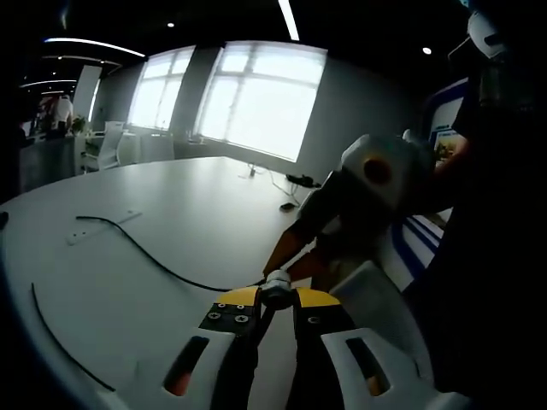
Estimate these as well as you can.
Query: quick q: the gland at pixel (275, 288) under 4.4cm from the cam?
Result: no
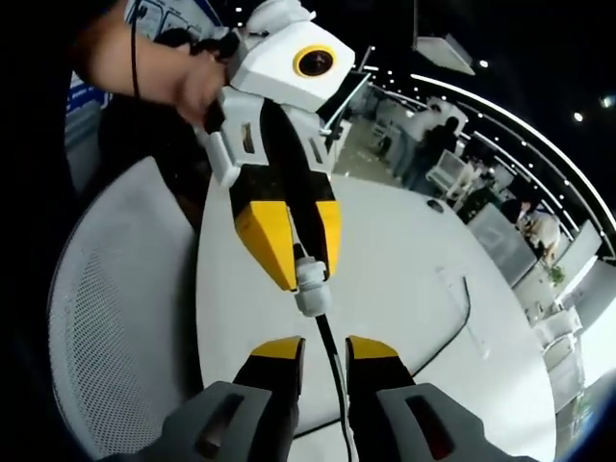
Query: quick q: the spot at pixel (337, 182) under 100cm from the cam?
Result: yes
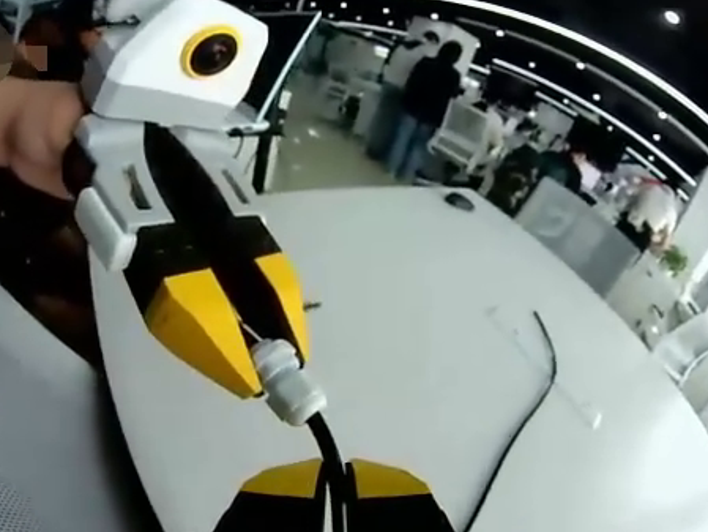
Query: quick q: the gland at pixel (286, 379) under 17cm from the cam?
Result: yes
